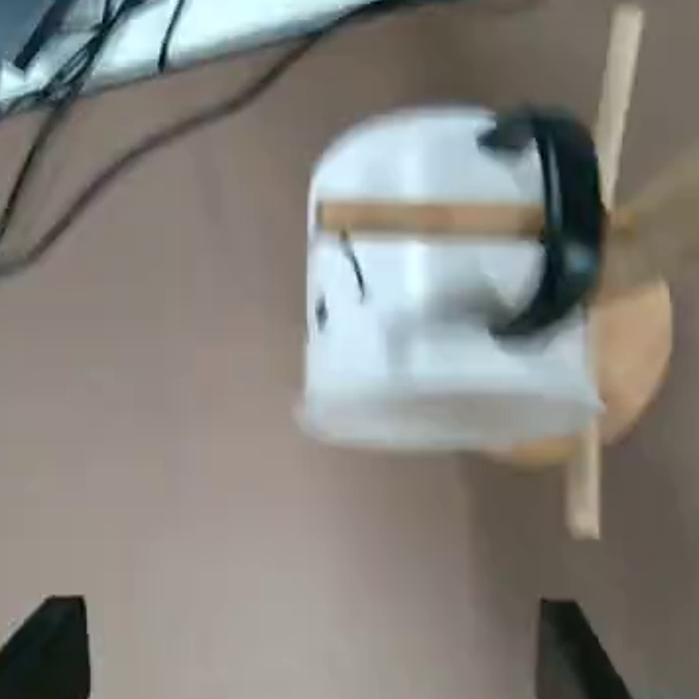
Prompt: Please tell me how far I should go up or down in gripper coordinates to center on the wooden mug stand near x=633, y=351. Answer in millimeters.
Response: 25 mm up

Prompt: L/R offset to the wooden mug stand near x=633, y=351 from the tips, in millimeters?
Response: 148 mm to the right

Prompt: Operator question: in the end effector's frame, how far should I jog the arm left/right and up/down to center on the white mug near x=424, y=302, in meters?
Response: 0.024 m to the right, 0.061 m up

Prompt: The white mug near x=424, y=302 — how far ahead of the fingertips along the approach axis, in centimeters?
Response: 4.2 cm

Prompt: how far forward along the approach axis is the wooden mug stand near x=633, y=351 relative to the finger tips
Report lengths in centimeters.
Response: 25.1 cm

